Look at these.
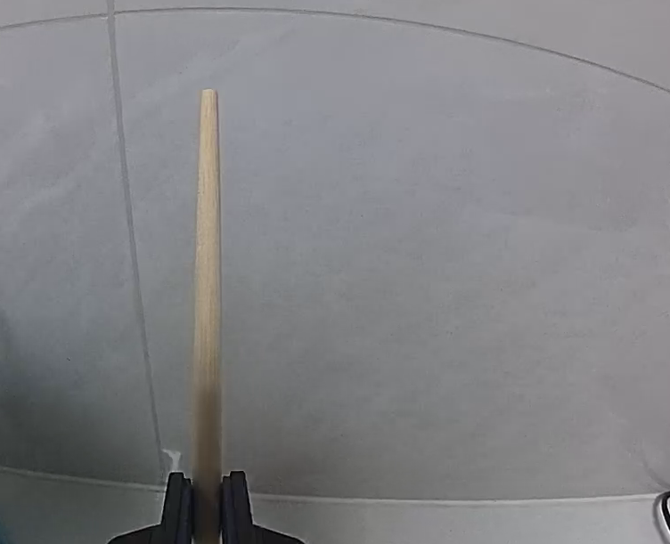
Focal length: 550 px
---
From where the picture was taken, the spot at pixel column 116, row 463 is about thirty-seven centimetres away.
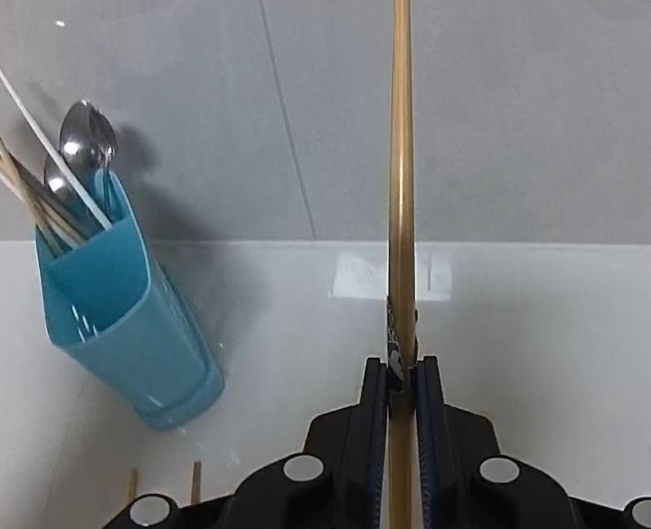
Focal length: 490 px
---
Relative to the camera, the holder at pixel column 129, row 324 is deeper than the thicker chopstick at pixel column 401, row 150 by fourteen centimetres.
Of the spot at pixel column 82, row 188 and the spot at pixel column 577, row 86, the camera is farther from the spot at pixel column 82, row 188.
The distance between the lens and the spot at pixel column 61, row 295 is thirty-three centimetres.
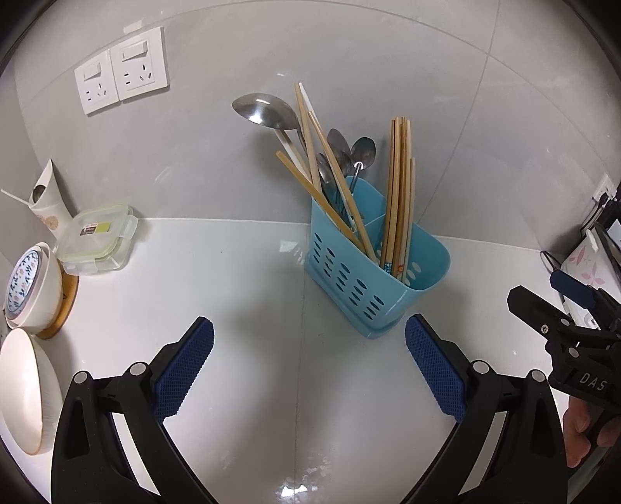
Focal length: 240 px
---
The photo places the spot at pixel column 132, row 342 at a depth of twenty-six centimetres.
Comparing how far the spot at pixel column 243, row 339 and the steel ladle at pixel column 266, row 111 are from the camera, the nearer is the steel ladle at pixel column 266, row 111.
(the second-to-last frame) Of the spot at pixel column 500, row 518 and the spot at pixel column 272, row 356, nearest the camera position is the spot at pixel column 500, row 518.
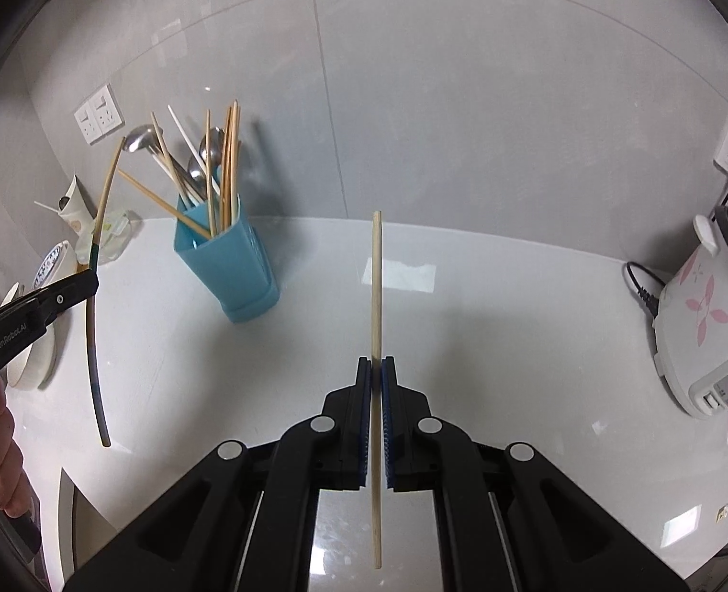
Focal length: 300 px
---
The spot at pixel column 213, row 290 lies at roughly thirty-one centimetres from the camera.
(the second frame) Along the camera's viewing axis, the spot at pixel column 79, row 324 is thirty-four centimetres out.
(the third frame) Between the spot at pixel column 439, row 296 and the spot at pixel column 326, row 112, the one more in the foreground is the spot at pixel column 326, row 112.
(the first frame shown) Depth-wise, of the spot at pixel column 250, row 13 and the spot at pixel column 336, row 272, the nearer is the spot at pixel column 250, row 13.
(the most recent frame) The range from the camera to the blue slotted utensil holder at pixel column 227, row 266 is twenty-eight centimetres.
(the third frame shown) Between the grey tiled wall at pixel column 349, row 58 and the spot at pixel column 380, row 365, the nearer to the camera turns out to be the grey tiled wall at pixel column 349, row 58.
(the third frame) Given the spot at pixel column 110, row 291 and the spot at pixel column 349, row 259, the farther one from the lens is the spot at pixel column 110, row 291.
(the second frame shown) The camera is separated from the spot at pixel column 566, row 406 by thirty-two centimetres.
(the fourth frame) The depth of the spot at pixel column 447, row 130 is twenty-nine centimetres.
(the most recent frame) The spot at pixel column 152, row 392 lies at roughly thirty-one centimetres from the camera.
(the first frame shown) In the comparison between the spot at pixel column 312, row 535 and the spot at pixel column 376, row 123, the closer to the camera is the spot at pixel column 376, row 123.
